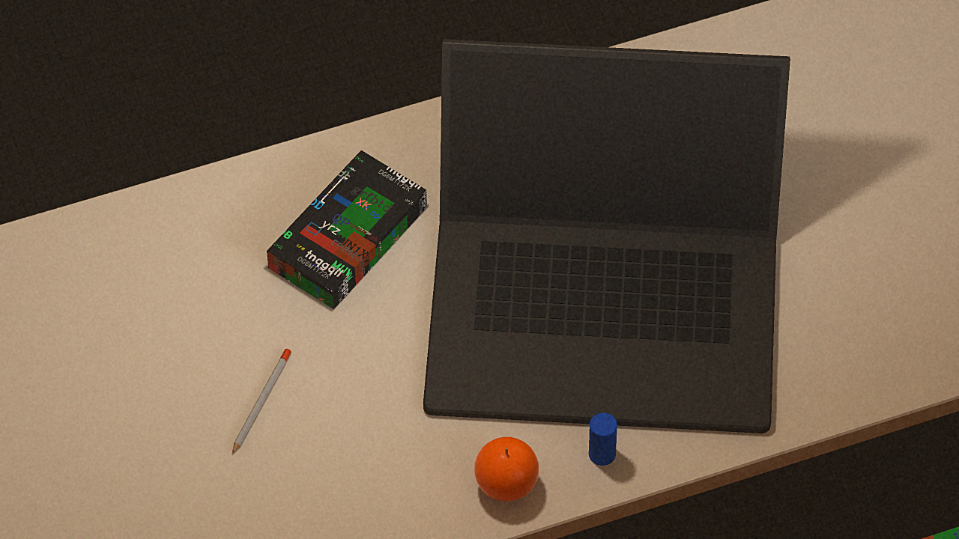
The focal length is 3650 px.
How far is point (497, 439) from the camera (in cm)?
364.8
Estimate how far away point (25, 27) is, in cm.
489.5
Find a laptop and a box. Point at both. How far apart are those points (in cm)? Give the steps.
Laptop: pixel (607, 235), depth ≈ 383.5 cm
Box: pixel (347, 229), depth ≈ 381.4 cm
Offset in the image plane ≈ 27.2 cm
Depth offset = 383.5 - 381.4 = 2.1 cm
Straight-line distance = sqrt(offset in the image plane^2 + depth offset^2) = sqrt(27.2^2 + 2.1^2) = 27.3 cm
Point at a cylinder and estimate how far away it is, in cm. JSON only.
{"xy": [602, 439], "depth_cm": 364.8}
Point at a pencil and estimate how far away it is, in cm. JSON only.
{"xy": [261, 399], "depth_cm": 373.0}
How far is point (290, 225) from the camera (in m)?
3.82
